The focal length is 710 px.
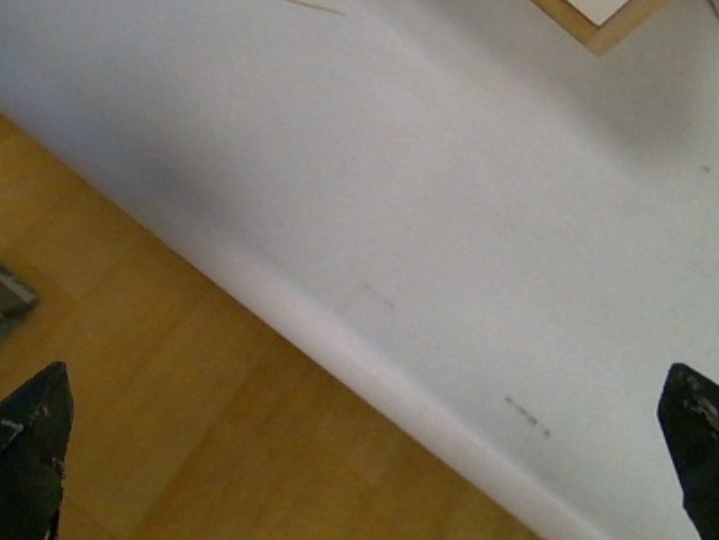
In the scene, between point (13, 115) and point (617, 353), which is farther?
point (617, 353)

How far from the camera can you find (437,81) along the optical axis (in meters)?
0.305

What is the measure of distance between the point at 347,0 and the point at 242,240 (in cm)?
13.1

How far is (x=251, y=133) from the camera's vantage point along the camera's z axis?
0.254 m

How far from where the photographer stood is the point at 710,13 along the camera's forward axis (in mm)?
428

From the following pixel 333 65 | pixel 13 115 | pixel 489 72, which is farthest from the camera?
pixel 489 72

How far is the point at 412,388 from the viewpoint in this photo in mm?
240

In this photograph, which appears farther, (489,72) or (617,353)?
(489,72)

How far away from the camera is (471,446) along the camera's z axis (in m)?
0.242

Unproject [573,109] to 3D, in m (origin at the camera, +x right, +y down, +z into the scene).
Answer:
(0.099, -0.075, 0.337)

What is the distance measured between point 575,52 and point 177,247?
22.9cm

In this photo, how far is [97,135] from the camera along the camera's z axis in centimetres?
22.8

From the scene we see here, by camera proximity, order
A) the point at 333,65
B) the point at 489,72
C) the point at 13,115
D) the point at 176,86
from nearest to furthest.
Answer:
the point at 13,115 < the point at 176,86 < the point at 333,65 < the point at 489,72

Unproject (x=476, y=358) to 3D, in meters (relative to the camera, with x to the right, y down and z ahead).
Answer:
(0.040, 0.031, 0.256)

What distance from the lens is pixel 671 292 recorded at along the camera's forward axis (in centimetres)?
31.4

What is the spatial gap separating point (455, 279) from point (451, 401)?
46 millimetres

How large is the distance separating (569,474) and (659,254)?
0.385 feet

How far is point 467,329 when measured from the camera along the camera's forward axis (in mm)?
260

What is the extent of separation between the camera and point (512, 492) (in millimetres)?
244

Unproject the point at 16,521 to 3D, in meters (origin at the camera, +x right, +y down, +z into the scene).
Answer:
(-0.041, 0.030, 0.083)

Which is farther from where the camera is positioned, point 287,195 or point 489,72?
point 489,72

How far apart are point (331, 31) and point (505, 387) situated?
15.7cm

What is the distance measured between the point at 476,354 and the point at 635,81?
0.194m
